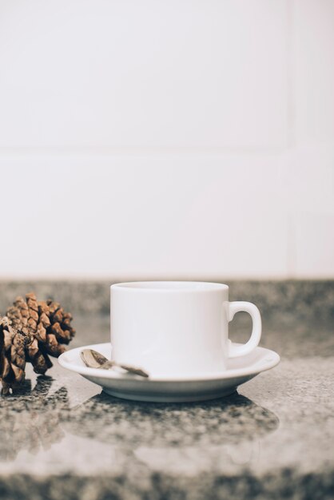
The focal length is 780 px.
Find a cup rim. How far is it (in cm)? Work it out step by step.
Location: (169, 286)
Opposite edges: (110, 286), (228, 287)
Size in the image = sqrt((228 - 110)^2 + (287 - 286)^2) = 118 px
Real size ≈ 8.4 cm
Depth = focal length * real size / size in the image = 780 * 8.4 / 118 = 55.5 cm
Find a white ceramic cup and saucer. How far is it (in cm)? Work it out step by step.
Location: (176, 342)
Opposite edges: (59, 358), (273, 351)
Size in the image = sqrt((273 - 59)^2 + (358 - 351)^2) = 214 px
Real size ≈ 13.6 cm
Depth = focal length * real size / size in the image = 780 * 13.6 / 214 = 49.6 cm
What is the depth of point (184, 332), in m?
0.495
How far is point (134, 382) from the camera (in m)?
0.471
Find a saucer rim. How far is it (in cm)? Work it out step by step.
Location: (169, 378)
Opposite edges: (59, 363), (275, 366)
Size in the image = sqrt((275 - 59)^2 + (366 - 363)^2) = 216 px
Real size ≈ 13.2 cm
Depth = focal length * real size / size in the image = 780 * 13.2 / 216 = 47.7 cm
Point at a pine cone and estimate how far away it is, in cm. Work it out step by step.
Location: (41, 329)
Opposite edges: (27, 293), (51, 366)
Size in the image = sqrt((51 - 27)^2 + (366 - 293)^2) = 77 px
Real size ≈ 5.5 cm
Depth = focal length * real size / size in the image = 780 * 5.5 / 77 = 55.7 cm
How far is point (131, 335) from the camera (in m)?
0.501
